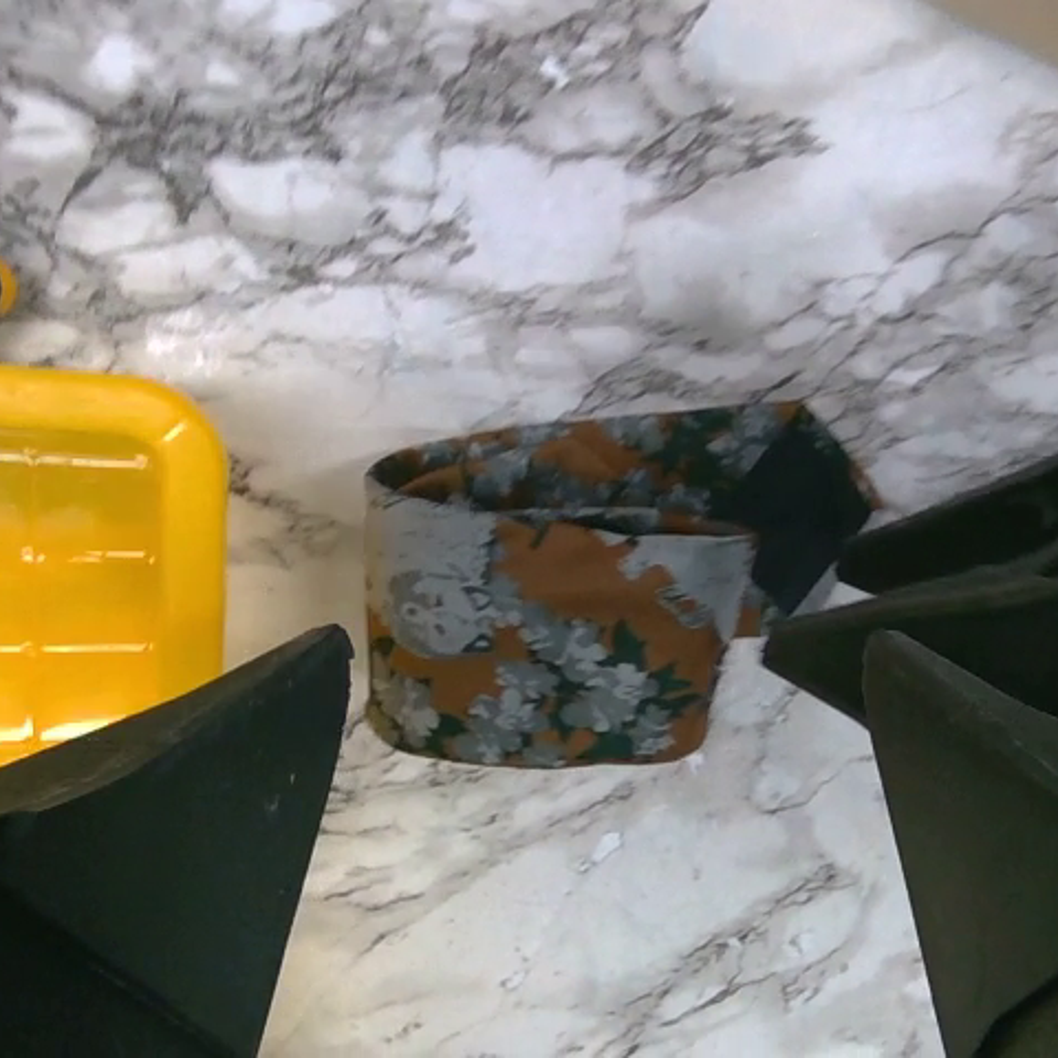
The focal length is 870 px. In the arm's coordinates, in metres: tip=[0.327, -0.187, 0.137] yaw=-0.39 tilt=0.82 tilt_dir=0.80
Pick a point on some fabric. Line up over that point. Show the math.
Fabric: pixel (565, 571)
Where the gripper would land: (516, 585)
Offset right in the image ≈ 0.011 m
Offset up in the image ≈ 0.004 m
Image right, in the arm's axes = (cos(yaw), sin(yaw)) = (cos(-0.39), sin(-0.39)) = (0.925, -0.380)
Image up, in the arm's axes = (-sin(yaw), cos(yaw)) = (0.380, 0.925)
Move = offset right × image right + offset up × image up = 0.011 × (0.925, -0.380) + 0.004 × (0.380, 0.925) = (0.012, 0.000) m
Target = tip + move = (0.327, -0.187) + (0.012, 0.000) = (0.339, -0.187) m
Distance to move = √(0.012² + 0.000²) = 0.012 m
Lined up before moving (within 0.02 m)? 0.012 < 0.02, so yes
